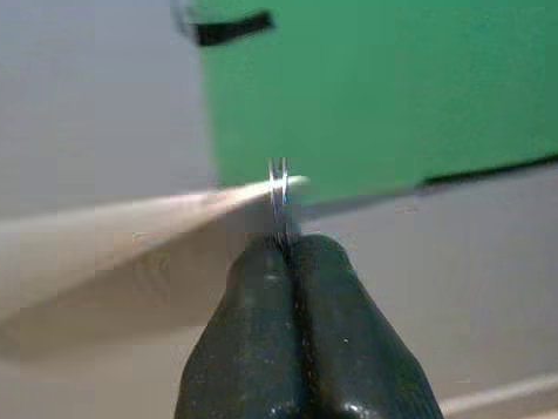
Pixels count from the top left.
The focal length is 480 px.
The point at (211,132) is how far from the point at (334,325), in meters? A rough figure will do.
About 0.32 meters apart.
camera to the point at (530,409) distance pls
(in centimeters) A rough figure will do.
That's 85 centimeters.
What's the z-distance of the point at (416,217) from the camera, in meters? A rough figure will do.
0.50 meters.
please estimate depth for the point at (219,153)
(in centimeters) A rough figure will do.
That's 38 centimeters.
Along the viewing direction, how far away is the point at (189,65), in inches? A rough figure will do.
The camera is 13 inches from the point at (189,65).
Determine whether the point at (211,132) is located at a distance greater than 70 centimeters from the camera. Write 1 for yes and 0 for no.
0
